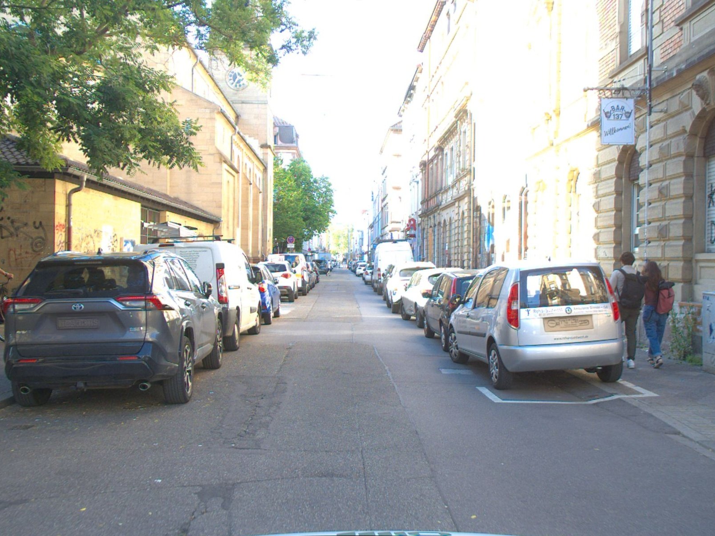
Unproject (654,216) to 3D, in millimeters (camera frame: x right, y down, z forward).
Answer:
(5469, -902, 13302)

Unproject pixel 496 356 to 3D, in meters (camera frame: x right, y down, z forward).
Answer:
(1.84, 1.12, 9.56)

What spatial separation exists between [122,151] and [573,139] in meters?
12.1

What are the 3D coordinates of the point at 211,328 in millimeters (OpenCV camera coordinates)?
(-1976, 784, 9751)

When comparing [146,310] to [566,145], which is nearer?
[146,310]

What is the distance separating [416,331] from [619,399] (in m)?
9.76

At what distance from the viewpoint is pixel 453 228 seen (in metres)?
37.9

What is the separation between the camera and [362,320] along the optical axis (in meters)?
20.6

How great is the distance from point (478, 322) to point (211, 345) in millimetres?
3754

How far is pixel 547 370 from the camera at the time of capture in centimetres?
901

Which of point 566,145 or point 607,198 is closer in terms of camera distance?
point 607,198

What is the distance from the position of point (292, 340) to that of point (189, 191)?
2353 cm

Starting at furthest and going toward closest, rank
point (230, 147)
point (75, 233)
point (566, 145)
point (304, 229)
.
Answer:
point (304, 229), point (230, 147), point (566, 145), point (75, 233)

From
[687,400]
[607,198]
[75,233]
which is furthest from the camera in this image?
[75,233]

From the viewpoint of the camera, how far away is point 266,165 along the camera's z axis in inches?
2361

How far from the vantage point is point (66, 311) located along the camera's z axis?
7183 mm

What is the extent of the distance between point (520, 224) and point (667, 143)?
11.2 metres

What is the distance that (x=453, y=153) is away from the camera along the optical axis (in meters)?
39.4

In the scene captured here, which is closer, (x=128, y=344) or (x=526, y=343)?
(x=128, y=344)

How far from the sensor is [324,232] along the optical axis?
77.7m

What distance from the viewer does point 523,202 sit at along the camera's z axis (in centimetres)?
2409

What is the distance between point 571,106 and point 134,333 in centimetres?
1439

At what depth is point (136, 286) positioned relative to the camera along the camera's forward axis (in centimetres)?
743
